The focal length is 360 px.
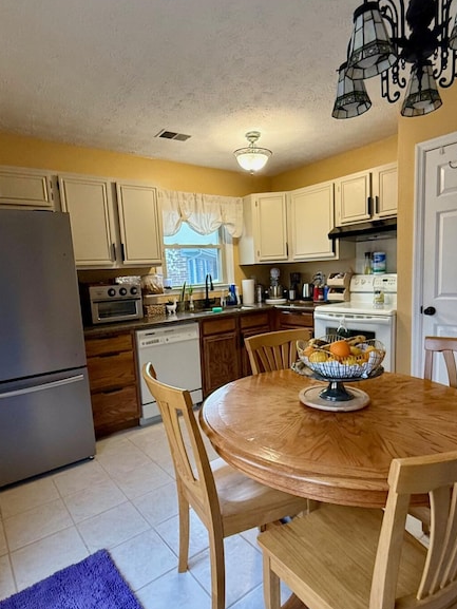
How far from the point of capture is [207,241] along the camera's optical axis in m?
4.36

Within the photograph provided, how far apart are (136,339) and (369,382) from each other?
2.03 m

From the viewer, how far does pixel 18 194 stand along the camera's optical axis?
2855 millimetres

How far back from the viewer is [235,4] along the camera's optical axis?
1.73m

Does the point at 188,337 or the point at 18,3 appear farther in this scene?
the point at 188,337

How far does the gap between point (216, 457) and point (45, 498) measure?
109 cm

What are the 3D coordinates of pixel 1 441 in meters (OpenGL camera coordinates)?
(-1.45, -0.89, -2.26)

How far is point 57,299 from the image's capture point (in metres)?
2.45

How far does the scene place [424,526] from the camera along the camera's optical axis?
1.52m

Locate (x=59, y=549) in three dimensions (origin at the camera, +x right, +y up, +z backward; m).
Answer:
(-0.86, -1.25, -1.77)

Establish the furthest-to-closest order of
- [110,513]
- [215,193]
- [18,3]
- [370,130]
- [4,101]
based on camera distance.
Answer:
[215,193]
[370,130]
[4,101]
[110,513]
[18,3]

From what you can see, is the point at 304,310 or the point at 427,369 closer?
the point at 427,369

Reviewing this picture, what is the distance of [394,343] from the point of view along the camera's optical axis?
3.00 meters

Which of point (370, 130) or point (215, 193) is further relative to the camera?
point (215, 193)

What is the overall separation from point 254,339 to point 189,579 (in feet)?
3.99

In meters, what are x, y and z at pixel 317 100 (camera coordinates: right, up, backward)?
(0.64, 1.44, -2.67)

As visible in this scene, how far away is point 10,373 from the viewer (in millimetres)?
2278

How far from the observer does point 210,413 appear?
1.41 m

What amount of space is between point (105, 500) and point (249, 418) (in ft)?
4.59

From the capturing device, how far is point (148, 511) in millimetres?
2019

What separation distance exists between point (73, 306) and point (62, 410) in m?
0.73

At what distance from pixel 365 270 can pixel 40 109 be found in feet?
10.5

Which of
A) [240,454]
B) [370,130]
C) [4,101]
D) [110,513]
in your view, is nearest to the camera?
[240,454]
